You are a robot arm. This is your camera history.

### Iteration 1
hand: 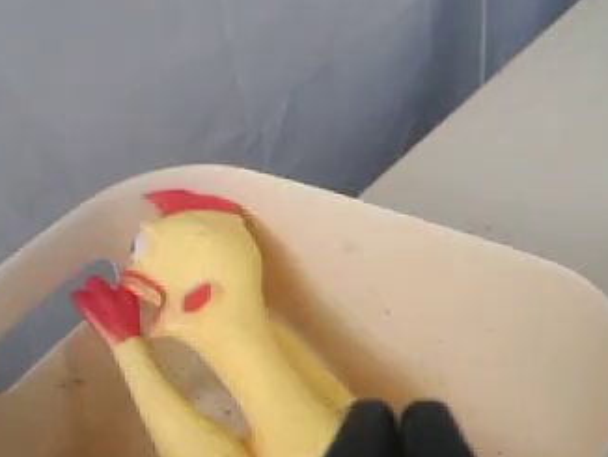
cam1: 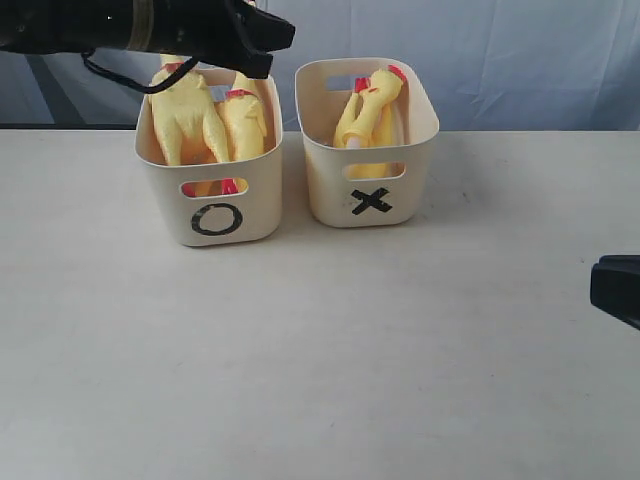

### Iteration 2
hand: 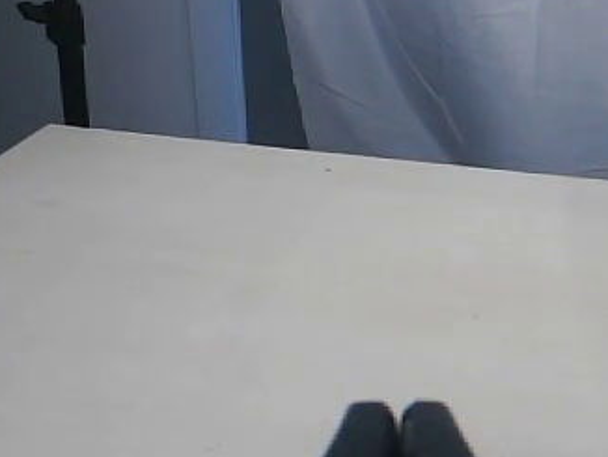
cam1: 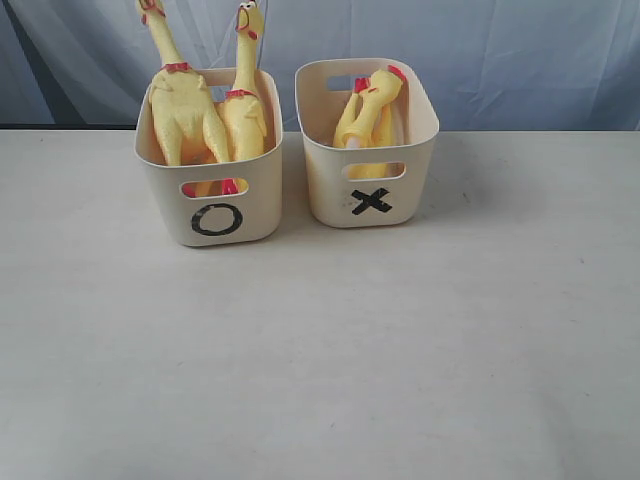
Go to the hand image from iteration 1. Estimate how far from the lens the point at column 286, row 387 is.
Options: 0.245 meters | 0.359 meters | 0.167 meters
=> 0.359 meters
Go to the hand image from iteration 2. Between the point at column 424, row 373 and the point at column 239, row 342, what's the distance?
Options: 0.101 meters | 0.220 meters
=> 0.101 meters
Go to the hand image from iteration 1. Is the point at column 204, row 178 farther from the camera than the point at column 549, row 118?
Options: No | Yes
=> No
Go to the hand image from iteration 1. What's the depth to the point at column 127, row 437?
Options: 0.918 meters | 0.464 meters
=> 0.464 meters
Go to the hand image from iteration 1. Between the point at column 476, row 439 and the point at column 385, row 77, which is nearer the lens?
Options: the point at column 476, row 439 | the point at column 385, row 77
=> the point at column 476, row 439
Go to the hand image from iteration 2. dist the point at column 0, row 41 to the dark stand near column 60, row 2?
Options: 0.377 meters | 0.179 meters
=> 0.377 meters
